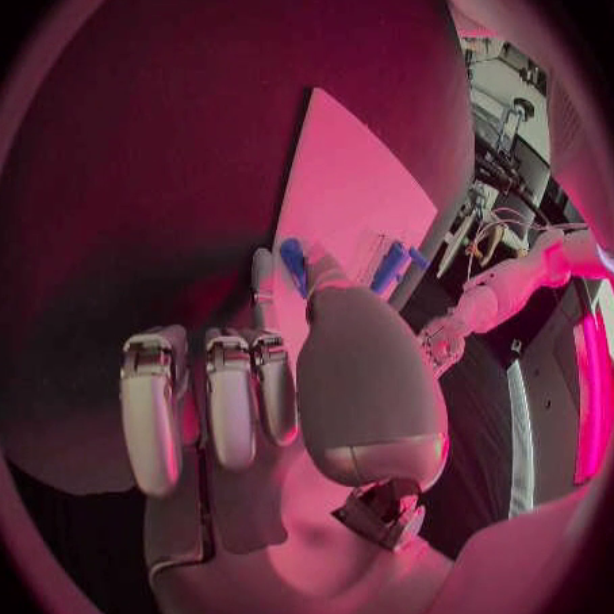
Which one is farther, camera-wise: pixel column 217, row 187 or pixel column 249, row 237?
I'd go with pixel column 249, row 237.
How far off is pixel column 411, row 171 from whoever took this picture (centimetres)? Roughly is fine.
18 centimeters, roughly.
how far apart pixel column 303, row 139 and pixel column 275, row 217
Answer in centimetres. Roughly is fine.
Somewhere around 4 centimeters.
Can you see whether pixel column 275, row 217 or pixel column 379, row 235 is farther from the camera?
Pixel column 379, row 235, by depth.
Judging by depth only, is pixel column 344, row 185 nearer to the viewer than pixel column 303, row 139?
no
